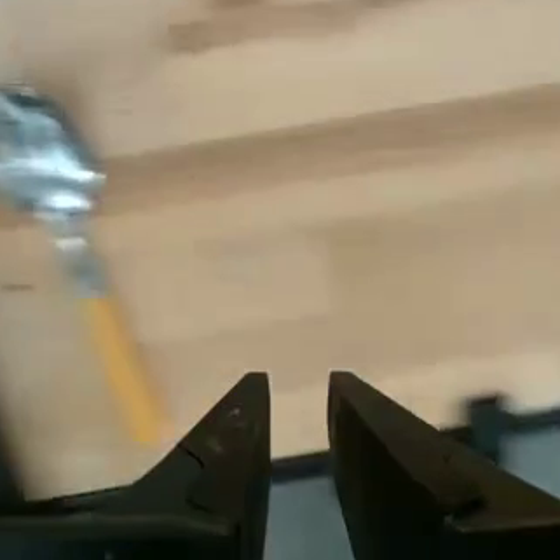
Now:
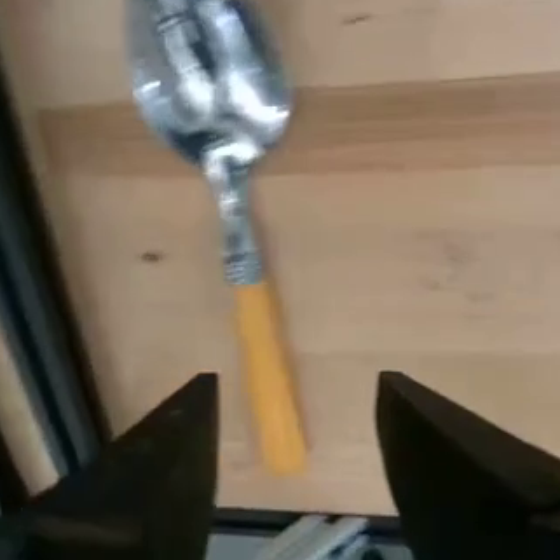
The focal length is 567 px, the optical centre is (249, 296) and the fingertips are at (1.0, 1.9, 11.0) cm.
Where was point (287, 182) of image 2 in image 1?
[105, 221]
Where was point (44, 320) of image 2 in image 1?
out of view
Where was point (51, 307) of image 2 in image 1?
out of view
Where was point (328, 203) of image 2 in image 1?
[140, 231]
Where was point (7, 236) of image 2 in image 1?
out of view
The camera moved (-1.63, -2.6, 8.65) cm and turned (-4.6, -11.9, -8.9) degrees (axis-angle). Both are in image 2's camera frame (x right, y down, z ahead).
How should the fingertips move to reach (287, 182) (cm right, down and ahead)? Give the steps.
Same point in image 1: (105, 221)
Lens distortion: small
With the camera's turn undone = (105, 221) rotated by (4.6, 11.9, 8.9) degrees = (241, 165)
Disparity in x = 241 - 287 = -46 px
Pixels from centre = 241 - 249 = -8 px
Depth = (focal length · move right - pixels from centre · move ahead) / disparity = (567 · (-1.63) - (-8) · 8.65) / (-46) = (-924.21 - (-69.2)) / (-46) = -855.01 / (-46) = 18.6 cm
Right of the camera = (x - centre x) · depth / focal length = (287 - 249) · 18.6 / 567 = 1.2 cm
Down from the camera = (y - centre y) · depth / focal length = (182 - 296) · 18.6 / 567 = -3.7 cm
Offset = (right, down, depth) - fingertips = (1.2, -3.7, 18.6) - (1.0, 1.9, 11.0) = (0.2, -5.6, 7.6) cm
Would closing now pinch that exact spot? no
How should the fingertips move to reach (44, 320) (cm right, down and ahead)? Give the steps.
Same point in image 1: out of view, so can't triangulate
Depth ≈ 22.0 cm
Right of the camera = (x - centre x) · depth / focal length = (44 - 249) · 22.0 / 567 = -8.0 cm
Down from the camera = (y - centre y) · depth / focal length = (320 - 296) · 22.0 / 567 = 0.9 cm
Offset = (right, down, depth) - fingertips = (-8.0, 0.9, 22.0) - (1.0, 1.9, 11.0) = (-9.0, -1.0, 11.0) cm
Would closing now pinch that exact spot? no
